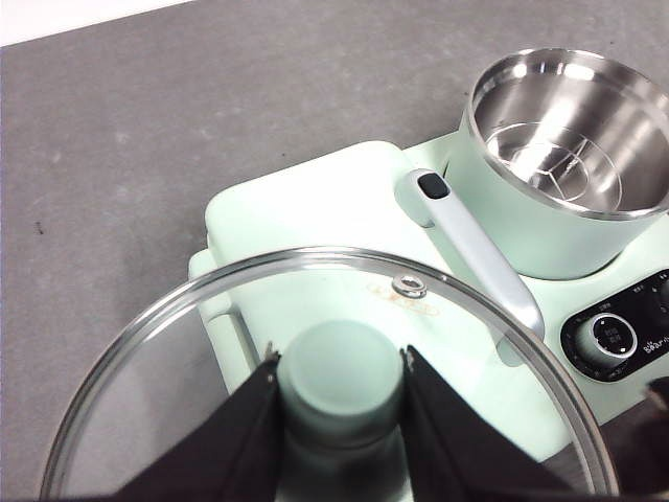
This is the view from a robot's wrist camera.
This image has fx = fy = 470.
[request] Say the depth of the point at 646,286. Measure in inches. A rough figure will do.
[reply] 14 in
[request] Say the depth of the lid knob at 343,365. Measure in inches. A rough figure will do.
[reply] 4 in
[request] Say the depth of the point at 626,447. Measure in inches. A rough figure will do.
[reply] 14 in
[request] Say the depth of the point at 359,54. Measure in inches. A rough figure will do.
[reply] 23 in
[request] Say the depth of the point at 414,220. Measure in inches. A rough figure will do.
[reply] 13 in
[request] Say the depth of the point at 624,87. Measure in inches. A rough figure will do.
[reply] 14 in
